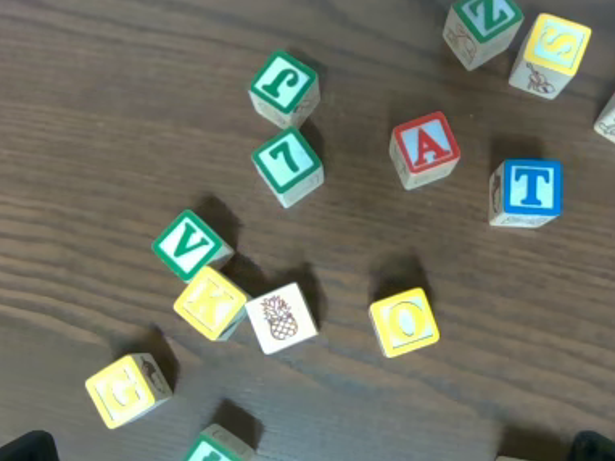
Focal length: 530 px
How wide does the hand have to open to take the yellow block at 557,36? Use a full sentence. To grasp the yellow block at 557,36, the gripper must open about 0.030 meters.
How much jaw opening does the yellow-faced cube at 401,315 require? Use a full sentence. From the image, the width of the yellow-faced cube at 401,315 is estimated at 0.031 meters.
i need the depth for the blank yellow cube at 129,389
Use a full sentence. From the lens, the blank yellow cube at 129,389 is about 0.280 meters away.
